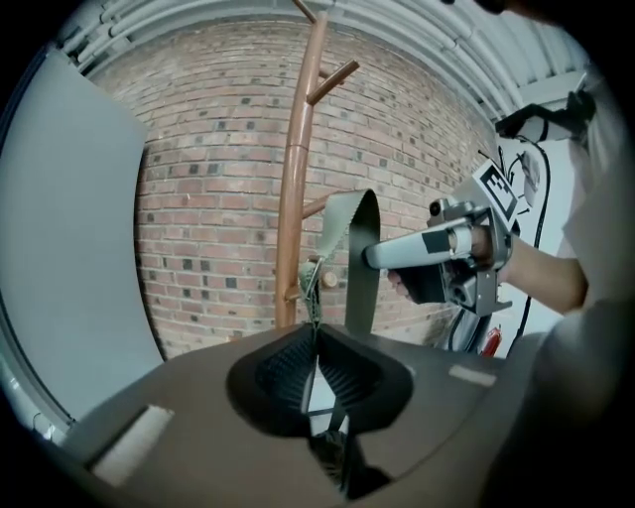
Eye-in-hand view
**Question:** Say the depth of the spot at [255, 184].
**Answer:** 46.9 cm.

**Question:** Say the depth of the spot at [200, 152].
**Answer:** 40.2 cm.

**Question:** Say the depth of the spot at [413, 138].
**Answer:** 55.3 cm.

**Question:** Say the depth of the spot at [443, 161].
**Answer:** 61.3 cm.

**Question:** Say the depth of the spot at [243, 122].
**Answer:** 41.2 cm.

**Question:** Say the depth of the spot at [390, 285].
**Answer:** 65.5 cm.

